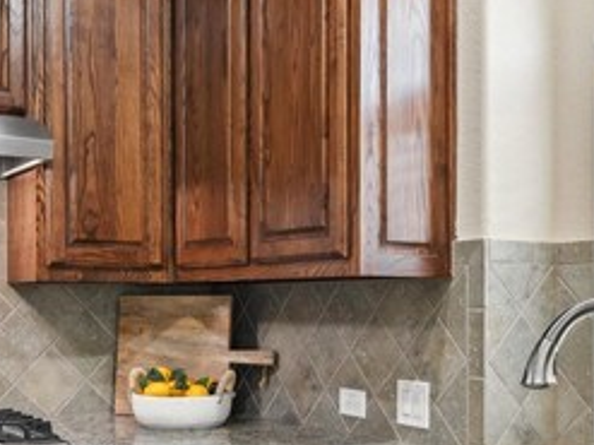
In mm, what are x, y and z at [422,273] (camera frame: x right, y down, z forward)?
(315, 129, 2345)

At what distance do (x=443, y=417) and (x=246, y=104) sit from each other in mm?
1011

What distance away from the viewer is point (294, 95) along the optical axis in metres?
2.44

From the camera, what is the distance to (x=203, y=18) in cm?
288

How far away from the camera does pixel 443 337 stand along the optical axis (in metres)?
2.40

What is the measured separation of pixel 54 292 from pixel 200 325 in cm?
50

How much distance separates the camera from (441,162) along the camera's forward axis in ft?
7.87

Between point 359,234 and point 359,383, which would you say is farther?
point 359,383

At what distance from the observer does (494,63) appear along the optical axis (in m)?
2.37

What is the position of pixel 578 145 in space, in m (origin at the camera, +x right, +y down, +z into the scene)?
(0.73, -0.20, 2.43)

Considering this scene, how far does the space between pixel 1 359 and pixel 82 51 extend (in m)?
1.00

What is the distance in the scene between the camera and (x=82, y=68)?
2863 mm

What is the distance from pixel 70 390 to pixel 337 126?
4.66ft

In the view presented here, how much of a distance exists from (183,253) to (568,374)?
122 cm

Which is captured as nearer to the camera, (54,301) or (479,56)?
(479,56)

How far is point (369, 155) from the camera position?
2.25m

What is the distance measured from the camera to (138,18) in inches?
117

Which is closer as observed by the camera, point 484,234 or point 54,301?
point 484,234

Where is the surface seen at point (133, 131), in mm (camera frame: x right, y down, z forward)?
(-506, -279, 2940)

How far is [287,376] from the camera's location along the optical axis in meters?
2.97

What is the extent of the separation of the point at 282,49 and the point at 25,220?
0.97 m
